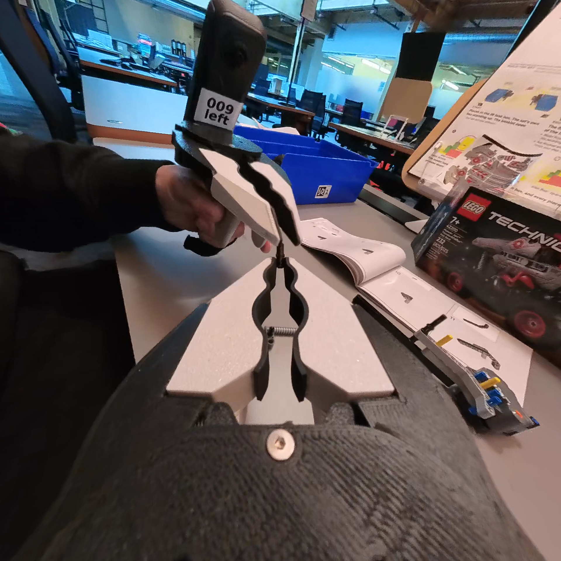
what depth is the point at (411, 67) at
Report lengths in centimetres. A rough figure will do. Its depth is about 160 cm.
the depth at the point at (355, 292) in centimetres? A rough figure will do. Approximately 32 cm.
Next: the point at (455, 327) or the point at (82, 66), which is closer to the camera? The point at (455, 327), I think.
the depth at the point at (354, 355) in centimetres? A rough figure will do. It's 7 cm away.
What is the distance between the camera and the point at (291, 151) in centimetres? A rough figure will do. It's roughly 64 cm from the lens.
Under 20 cm from the camera, the point at (352, 324)? yep
how far between the point at (352, 324) and the point at (291, 151)
Report lengths in centimetres. A rough figure will do. Approximately 67 cm.
